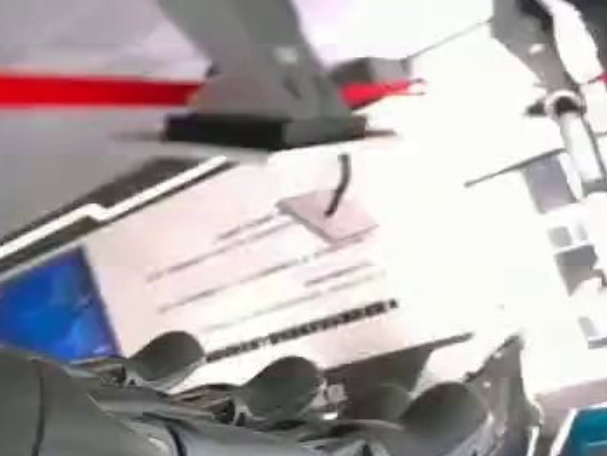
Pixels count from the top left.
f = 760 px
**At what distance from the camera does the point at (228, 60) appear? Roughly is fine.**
4 feet

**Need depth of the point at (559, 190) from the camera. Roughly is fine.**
19 feet

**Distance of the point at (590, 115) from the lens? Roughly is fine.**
7 feet

